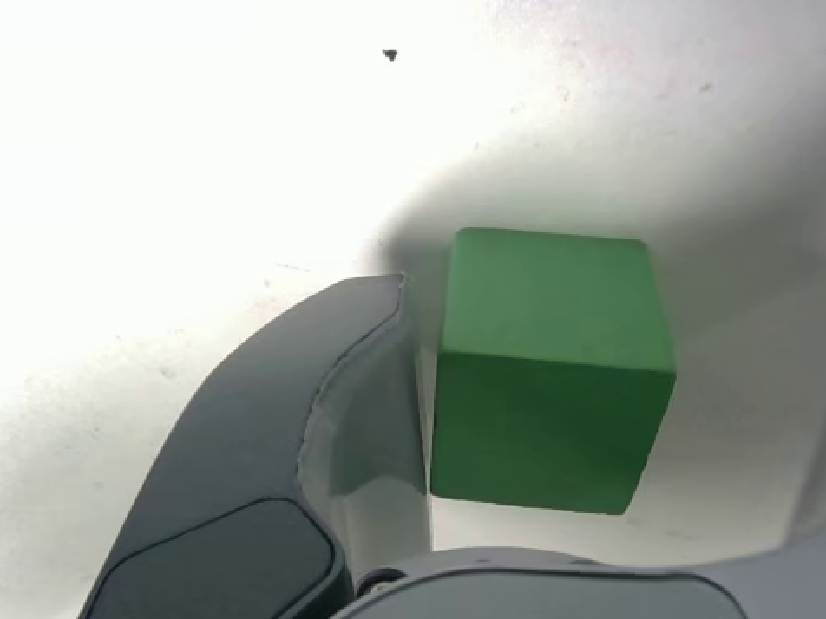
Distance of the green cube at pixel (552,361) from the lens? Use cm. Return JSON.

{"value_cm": 10.8}

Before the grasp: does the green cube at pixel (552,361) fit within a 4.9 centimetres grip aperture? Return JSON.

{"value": true}

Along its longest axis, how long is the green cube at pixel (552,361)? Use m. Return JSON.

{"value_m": 0.054}

